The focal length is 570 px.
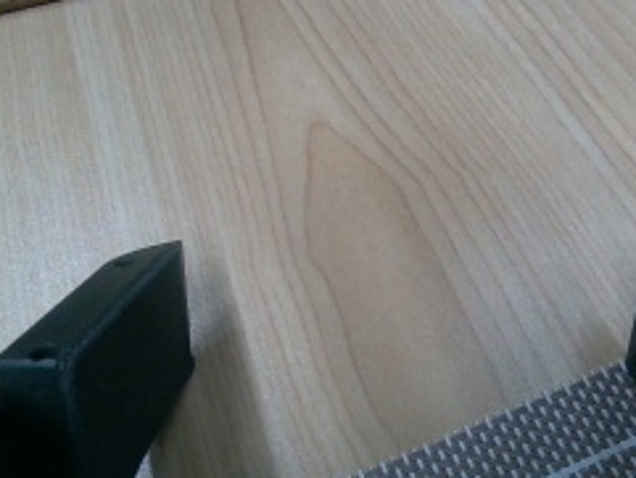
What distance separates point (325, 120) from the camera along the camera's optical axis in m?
0.130

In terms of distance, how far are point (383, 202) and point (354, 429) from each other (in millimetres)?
46

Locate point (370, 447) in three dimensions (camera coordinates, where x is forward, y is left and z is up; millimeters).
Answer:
(95, -9, -35)

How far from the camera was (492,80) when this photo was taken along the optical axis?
0.134 metres

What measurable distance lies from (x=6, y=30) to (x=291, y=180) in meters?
0.088

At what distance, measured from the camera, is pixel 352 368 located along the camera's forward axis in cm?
10.2

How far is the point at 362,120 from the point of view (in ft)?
0.426

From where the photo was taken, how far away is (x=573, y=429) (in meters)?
0.094

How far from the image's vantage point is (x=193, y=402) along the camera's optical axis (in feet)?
0.331

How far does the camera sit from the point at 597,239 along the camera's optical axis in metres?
0.112

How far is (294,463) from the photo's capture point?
3.73 inches

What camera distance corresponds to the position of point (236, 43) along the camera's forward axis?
5.66 inches

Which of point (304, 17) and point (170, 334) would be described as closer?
point (170, 334)

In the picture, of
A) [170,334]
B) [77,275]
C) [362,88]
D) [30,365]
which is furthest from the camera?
[362,88]

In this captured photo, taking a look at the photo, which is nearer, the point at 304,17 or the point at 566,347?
the point at 566,347

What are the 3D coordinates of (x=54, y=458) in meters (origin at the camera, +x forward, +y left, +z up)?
(0.065, 0.029, -0.024)

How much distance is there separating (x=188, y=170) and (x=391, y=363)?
60mm

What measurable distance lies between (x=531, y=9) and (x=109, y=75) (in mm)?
106

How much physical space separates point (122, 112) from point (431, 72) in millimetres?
72

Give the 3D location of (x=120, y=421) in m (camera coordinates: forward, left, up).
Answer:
(0.072, 0.025, -0.023)

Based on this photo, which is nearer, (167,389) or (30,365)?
(30,365)

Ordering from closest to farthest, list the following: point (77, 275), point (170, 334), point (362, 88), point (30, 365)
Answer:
point (30, 365)
point (170, 334)
point (77, 275)
point (362, 88)

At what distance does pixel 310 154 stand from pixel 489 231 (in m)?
0.042
